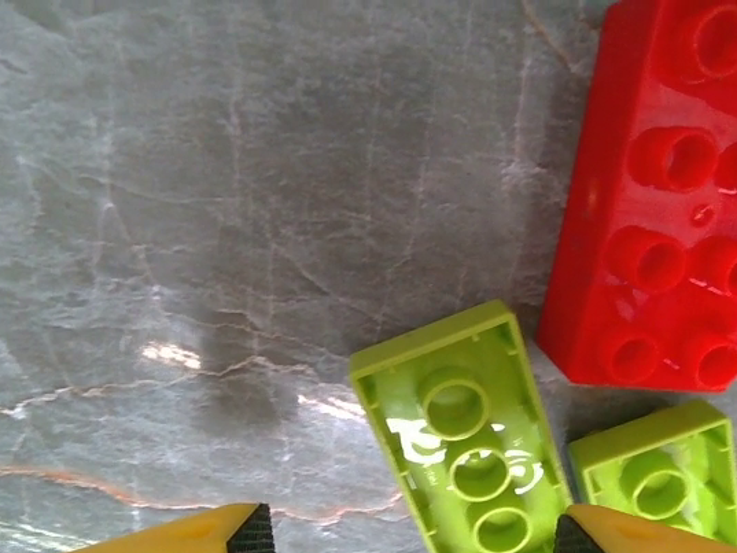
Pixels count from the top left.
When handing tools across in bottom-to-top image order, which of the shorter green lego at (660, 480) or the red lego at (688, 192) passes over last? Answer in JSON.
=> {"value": "the red lego"}
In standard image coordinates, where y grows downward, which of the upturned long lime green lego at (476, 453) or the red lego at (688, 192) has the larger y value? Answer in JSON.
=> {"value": "the upturned long lime green lego"}
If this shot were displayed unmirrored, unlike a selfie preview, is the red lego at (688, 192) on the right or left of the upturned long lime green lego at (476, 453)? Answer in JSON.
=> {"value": "right"}
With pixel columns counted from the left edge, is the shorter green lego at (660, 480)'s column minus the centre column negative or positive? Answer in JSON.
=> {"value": "positive"}
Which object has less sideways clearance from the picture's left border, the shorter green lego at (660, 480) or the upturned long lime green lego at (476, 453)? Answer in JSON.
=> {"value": "the upturned long lime green lego"}
